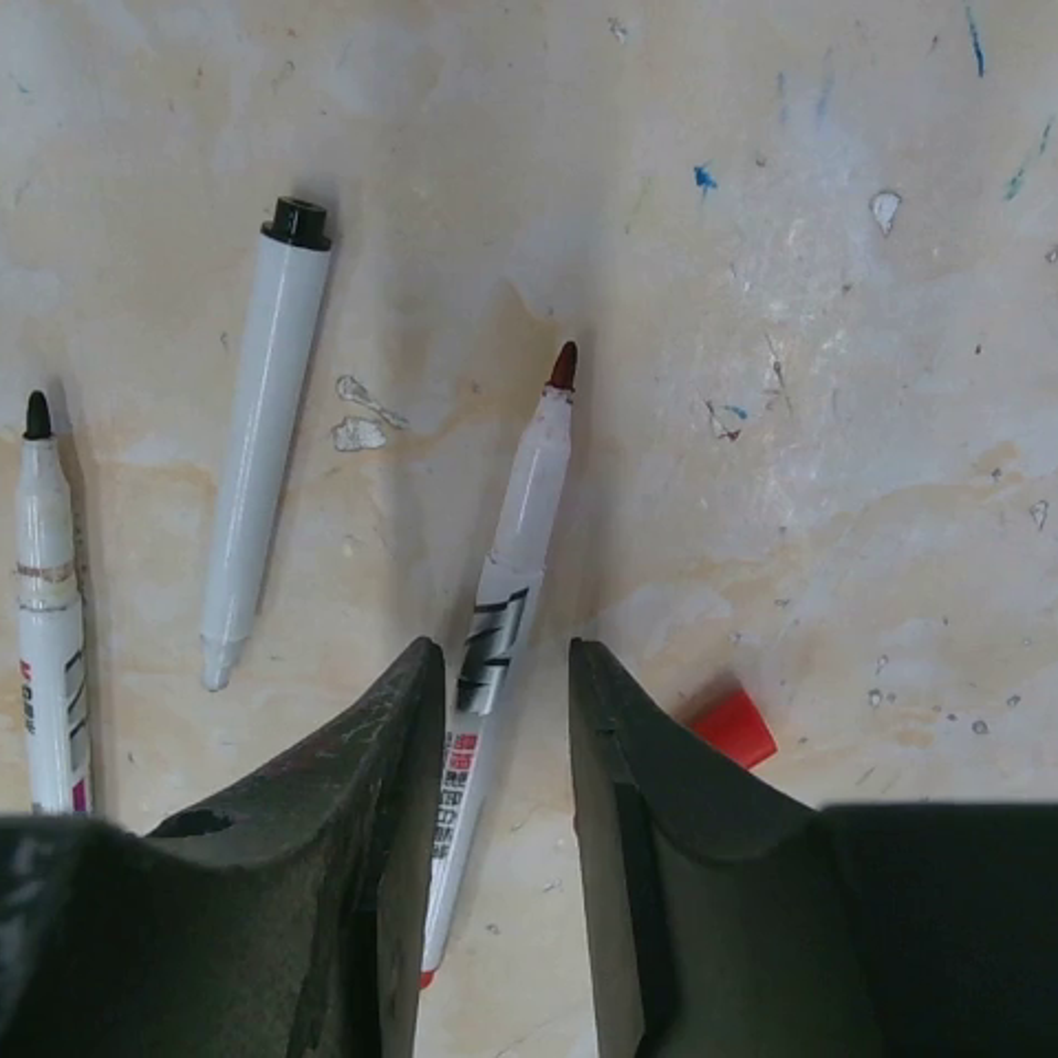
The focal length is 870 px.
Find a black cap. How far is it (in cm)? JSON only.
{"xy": [298, 221], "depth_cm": 11.6}
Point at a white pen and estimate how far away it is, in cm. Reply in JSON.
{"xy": [49, 589], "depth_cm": 14.1}
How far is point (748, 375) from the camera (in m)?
0.131
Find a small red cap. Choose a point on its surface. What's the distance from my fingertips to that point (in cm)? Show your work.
Where the fingertips would meet: at (509, 653), depth ≈ 14.9 cm
Small red cap: at (735, 728), depth ≈ 14.9 cm
Forward = object depth − fingertip depth = 14.9 − 14.9 = 0.0 cm
Right of the fingertips ≈ 3.9 cm
Down from the fingertips ≈ 1.3 cm
Total distance = √(forward² + right² + down²) = √(0.0² + 3.9² + 1.3²) = 4.1 cm
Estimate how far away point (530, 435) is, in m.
0.131
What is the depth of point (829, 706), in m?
0.156
